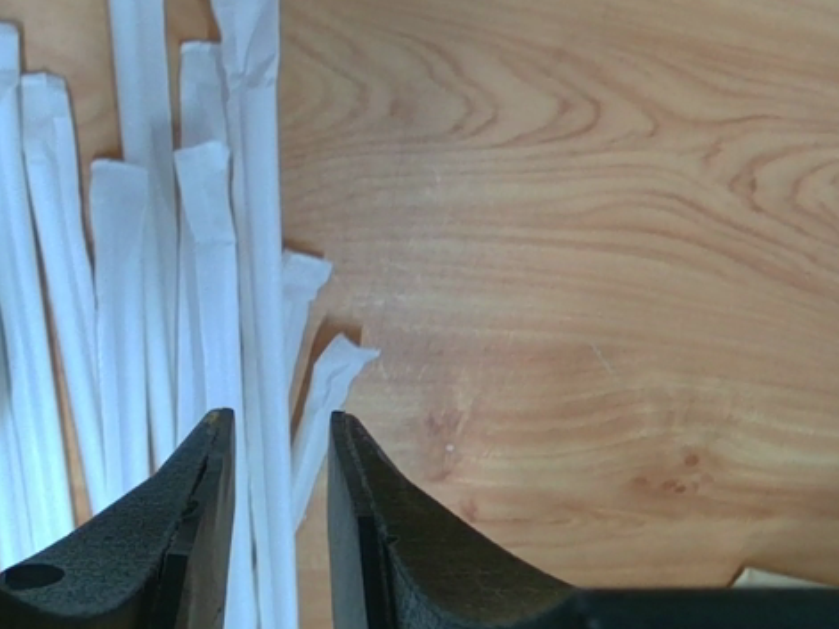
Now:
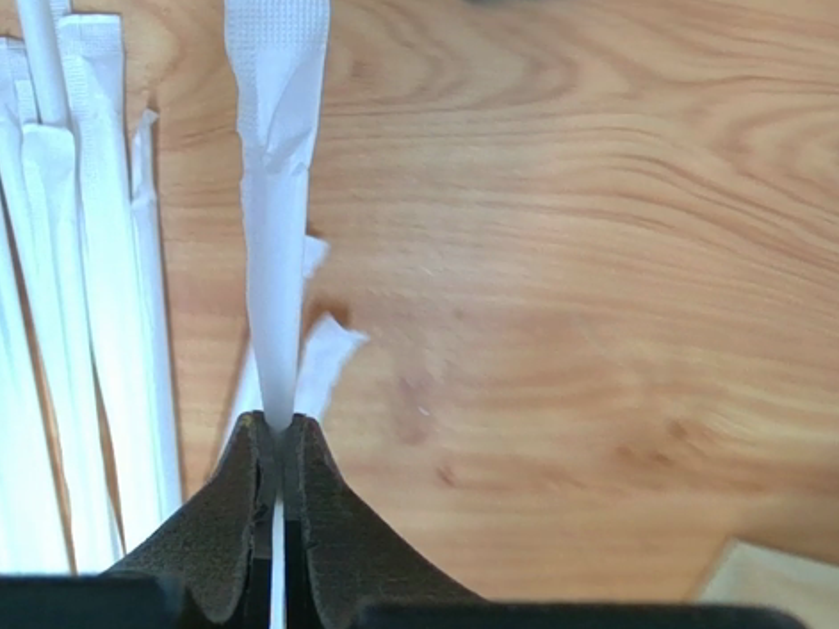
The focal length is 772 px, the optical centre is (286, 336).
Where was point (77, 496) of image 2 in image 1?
hidden
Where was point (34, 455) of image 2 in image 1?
[55, 507]
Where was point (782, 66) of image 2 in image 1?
[790, 106]
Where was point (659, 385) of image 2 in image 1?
[675, 415]
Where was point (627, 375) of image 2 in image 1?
[646, 405]
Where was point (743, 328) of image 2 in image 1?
[753, 357]
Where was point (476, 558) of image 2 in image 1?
hidden
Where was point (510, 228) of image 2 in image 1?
[537, 264]
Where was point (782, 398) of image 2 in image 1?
[788, 424]
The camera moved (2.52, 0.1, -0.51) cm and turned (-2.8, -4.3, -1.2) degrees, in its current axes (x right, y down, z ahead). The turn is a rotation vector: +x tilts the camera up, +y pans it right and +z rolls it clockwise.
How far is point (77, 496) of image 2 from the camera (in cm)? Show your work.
Match in image 1: hidden, so can't triangulate
Depth ≈ 23.6 cm
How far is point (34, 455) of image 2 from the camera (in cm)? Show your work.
Match in image 1: (55, 507)
Lens distortion: small
Corrected for the turn = (55, 507) rotated by (2.8, 4.3, 1.2) degrees = (116, 461)
Shift in x = 116 - 34 = 82 px
Pixels from centre = 116 - 286 = -170 px
Depth = (focal length * move right - pixels from centre * move ahead) / shift = (772 * 2.52 - (-170) * (-0.51)) / 82 = (1945.44 - 86.7) / 82 = 1858.74 / 82 = 22.7 cm
